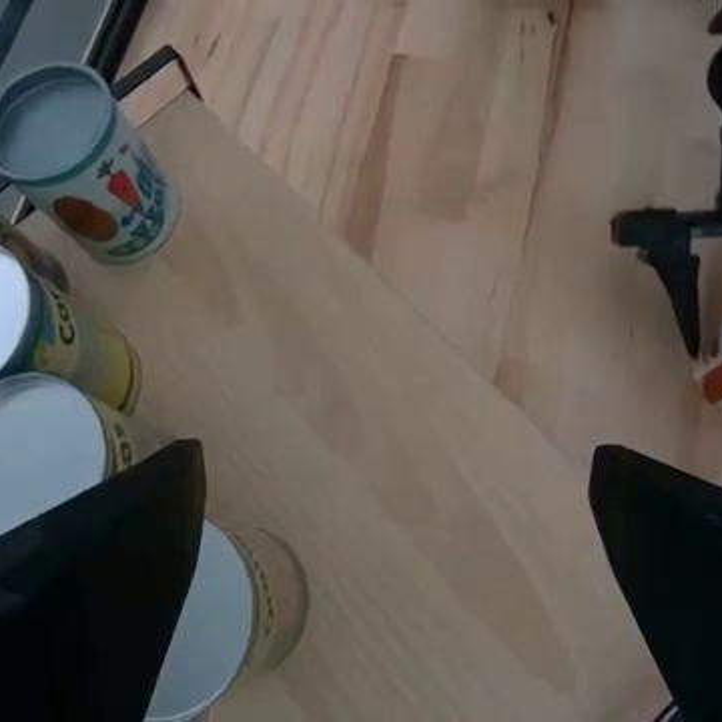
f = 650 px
[request] If the robot kept only the right half of the image, would the silvery-topped can at [61, 143] still be visible?
[reply] no
[request] Which vertical edge of the frame is the closest one to the silvery-topped can at [61, 143], right or left?
[reply] left
